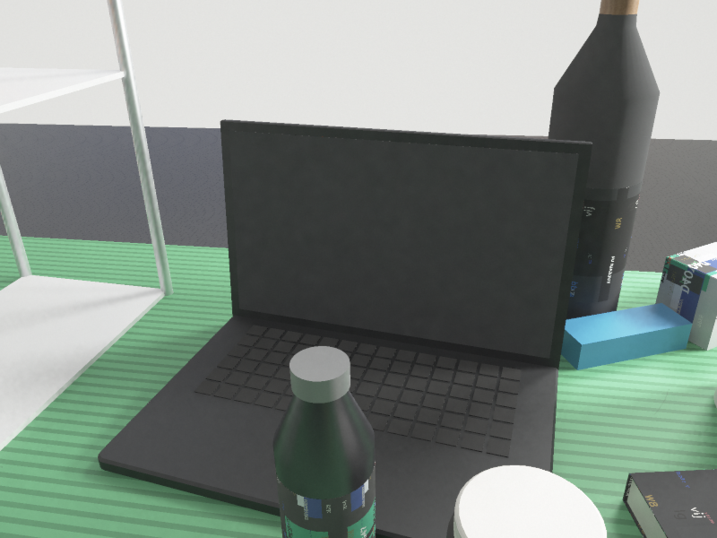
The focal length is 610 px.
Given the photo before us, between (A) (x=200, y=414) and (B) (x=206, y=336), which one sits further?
(B) (x=206, y=336)

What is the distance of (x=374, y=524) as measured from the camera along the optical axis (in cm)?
34.5

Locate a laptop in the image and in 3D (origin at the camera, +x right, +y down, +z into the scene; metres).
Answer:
[389, 290], at (0.029, 0.020, 0.568)

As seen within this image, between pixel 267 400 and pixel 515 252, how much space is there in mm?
243

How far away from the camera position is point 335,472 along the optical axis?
30.2 centimetres

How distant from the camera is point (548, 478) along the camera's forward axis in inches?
12.32

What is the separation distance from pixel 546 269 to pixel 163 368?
1.177 feet

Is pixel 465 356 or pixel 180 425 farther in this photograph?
pixel 465 356

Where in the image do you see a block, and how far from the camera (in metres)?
(624, 335), 0.557 metres

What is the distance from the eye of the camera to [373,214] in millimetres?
547

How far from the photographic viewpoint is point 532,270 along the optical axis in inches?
20.41

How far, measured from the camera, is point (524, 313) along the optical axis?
0.534m

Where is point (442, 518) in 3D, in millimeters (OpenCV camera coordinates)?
(55, 163, 397)

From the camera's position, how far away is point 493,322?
54.6 centimetres

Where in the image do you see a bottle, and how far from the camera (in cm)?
(324, 452), 30.0 cm

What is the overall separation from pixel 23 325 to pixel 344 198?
0.369 meters

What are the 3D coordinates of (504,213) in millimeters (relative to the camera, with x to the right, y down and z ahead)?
(122, -46, 510)

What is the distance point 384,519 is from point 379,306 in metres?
0.220

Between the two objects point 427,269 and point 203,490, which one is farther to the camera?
point 427,269

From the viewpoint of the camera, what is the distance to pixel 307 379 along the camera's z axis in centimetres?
29.1
